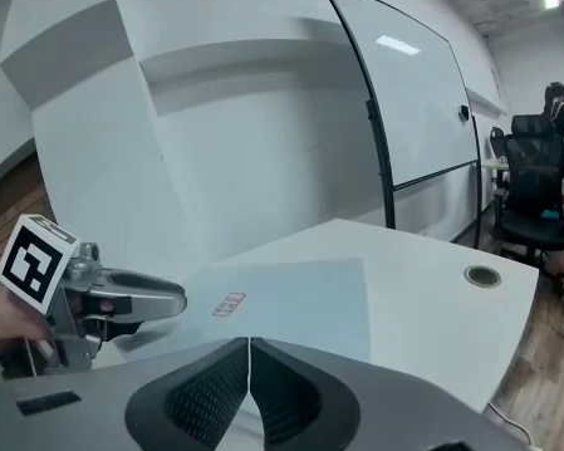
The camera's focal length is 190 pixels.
(1) From where this photo was taken, how far away is the spot at column 377, row 217 in inches? Roughly is fine. Leave out the unit.
Solution: 43
(2) The spot at column 246, row 153 — depth in inches? Roughly is fine. Leave out the unit.
Solution: 29
(3) How much distance separates the camera from the spot at column 385, row 318 in inches? Roughly is fine. Leave out the unit.
Solution: 9
